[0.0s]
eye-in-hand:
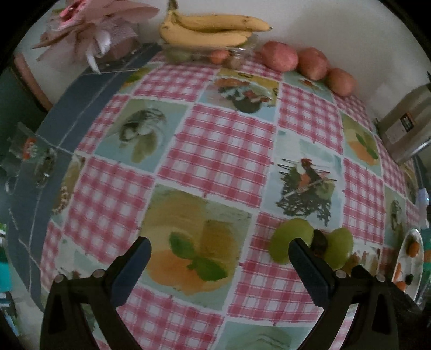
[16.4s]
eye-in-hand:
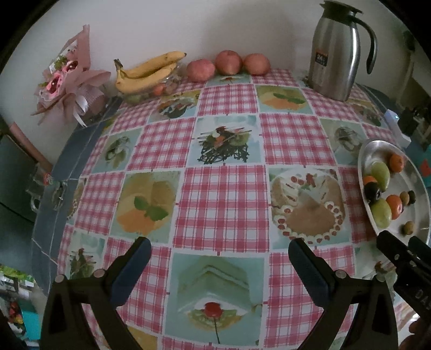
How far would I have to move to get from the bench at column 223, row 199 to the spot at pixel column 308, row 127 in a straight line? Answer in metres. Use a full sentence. The real-world distance between the bench at column 223, row 199 and the spot at pixel column 308, row 127 is approximately 0.209 metres.
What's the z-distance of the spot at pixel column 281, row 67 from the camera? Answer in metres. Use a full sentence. The spot at pixel column 281, row 67 has a depth from the camera of 0.384 metres.
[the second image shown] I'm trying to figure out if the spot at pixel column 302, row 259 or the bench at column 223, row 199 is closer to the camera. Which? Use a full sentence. Comparing how far the spot at pixel column 302, row 259 and the bench at column 223, row 199 are from the camera, the nearer is the spot at pixel column 302, row 259.
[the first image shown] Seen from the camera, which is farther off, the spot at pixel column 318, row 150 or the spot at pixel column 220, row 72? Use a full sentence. For the spot at pixel column 318, row 150 versus the spot at pixel column 220, row 72, the deeper object is the spot at pixel column 220, row 72.
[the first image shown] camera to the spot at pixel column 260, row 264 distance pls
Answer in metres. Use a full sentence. Measured from the camera, the spot at pixel column 260, row 264 is 0.162 metres away.
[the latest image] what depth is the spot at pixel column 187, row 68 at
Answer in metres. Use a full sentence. From where the picture was taken, the spot at pixel column 187, row 68 is about 0.359 metres away.
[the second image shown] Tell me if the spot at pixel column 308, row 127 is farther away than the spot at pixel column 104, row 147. No
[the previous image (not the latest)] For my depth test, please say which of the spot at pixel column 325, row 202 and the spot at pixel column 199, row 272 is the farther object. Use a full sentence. Of the pair the spot at pixel column 325, row 202 and the spot at pixel column 199, row 272, the one farther out is the spot at pixel column 325, row 202.
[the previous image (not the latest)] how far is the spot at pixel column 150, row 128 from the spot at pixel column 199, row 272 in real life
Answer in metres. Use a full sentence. The vector from the spot at pixel column 199, row 272 to the spot at pixel column 150, row 128 has a length of 0.195 metres.
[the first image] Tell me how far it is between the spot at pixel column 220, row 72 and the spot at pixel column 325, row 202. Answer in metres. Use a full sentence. In the real scene, the spot at pixel column 220, row 72 and the spot at pixel column 325, row 202 are separated by 0.279 metres, point to point.
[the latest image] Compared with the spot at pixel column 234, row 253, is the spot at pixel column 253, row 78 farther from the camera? Yes
